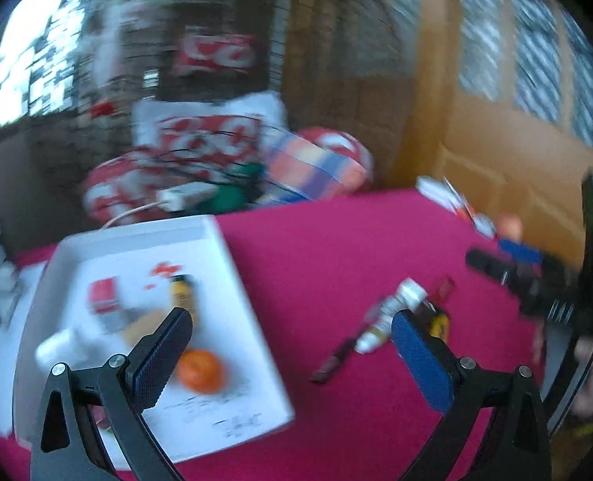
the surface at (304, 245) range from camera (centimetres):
37.2
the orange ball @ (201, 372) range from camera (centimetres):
15.4
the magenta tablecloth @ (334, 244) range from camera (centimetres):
38.0
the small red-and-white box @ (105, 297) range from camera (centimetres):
16.8
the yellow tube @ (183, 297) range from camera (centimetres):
23.3
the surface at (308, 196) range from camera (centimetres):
56.5
